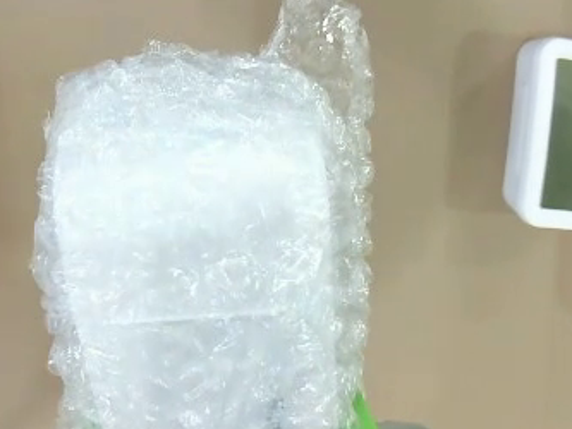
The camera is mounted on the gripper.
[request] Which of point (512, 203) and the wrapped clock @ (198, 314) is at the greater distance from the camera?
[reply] point (512, 203)
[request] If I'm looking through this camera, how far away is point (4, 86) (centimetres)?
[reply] 47
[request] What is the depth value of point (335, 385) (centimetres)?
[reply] 11
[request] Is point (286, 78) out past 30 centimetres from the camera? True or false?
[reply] False
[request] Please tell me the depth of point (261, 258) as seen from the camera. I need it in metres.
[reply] 0.10
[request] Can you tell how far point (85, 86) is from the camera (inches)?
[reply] 4
